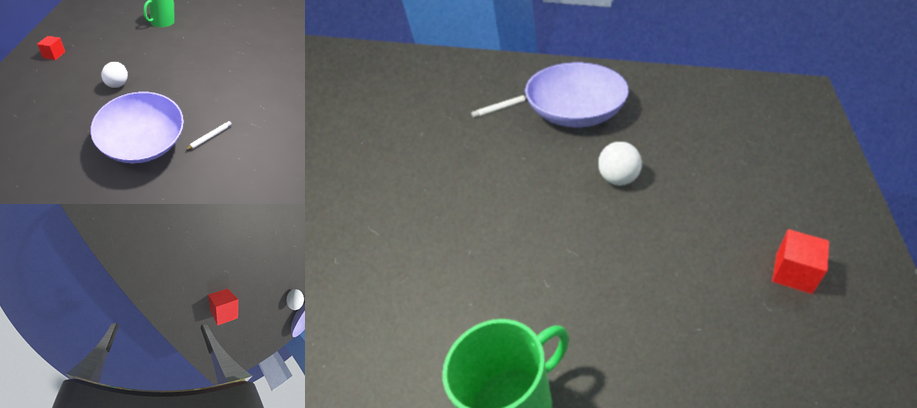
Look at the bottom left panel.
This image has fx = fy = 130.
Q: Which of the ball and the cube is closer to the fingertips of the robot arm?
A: the cube
